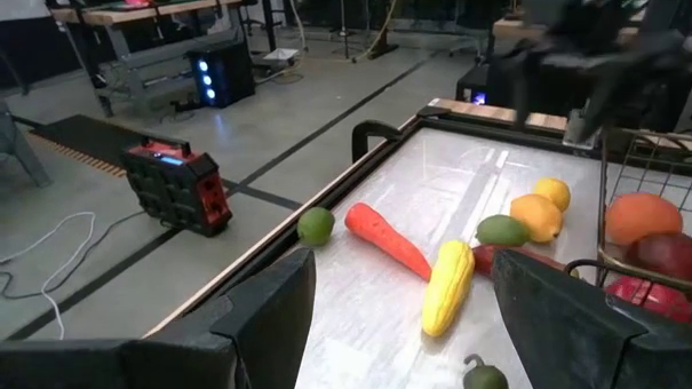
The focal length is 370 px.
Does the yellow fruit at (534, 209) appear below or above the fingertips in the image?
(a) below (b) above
b
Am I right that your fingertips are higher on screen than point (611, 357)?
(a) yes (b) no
a
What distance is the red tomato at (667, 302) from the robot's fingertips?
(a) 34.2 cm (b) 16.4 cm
a
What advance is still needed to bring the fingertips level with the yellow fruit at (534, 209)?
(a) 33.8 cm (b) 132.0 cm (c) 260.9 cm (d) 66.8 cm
a
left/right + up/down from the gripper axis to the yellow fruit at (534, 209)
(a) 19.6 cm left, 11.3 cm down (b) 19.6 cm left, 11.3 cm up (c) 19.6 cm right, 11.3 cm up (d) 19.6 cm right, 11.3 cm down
d
